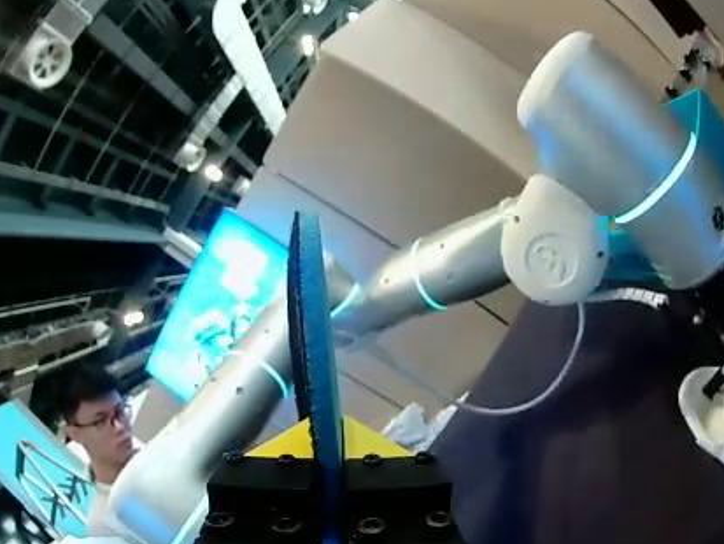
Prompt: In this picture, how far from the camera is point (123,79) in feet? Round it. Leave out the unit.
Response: 18

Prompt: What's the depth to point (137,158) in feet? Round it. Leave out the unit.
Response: 23

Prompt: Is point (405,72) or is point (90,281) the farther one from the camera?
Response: point (90,281)

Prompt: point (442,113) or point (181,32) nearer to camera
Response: point (442,113)

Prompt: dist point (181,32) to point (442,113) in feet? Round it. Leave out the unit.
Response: 23

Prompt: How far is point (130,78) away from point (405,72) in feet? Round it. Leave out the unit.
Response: 23

